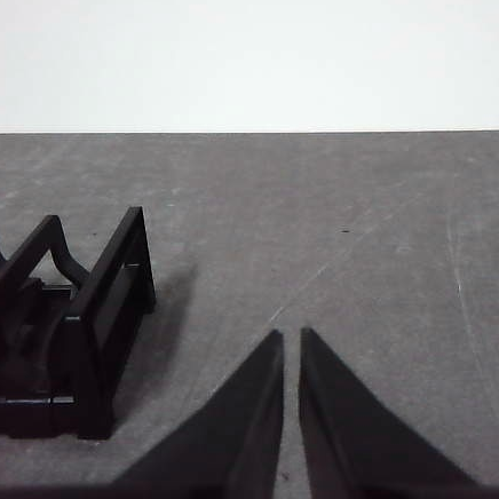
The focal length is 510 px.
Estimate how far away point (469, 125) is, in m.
0.735
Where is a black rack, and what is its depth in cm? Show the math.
Location: (20, 356)
Edge pixels: (34, 229), (34, 436)
Size in the image = 436 - 229 = 207 px
Physical size ≈ 11.6 cm
Distance from the camera = focal length * physical size / size in the image = 510 * 11.6 / 207 = 28.6 cm
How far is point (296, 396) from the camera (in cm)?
29.4
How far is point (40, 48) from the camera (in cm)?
67.6
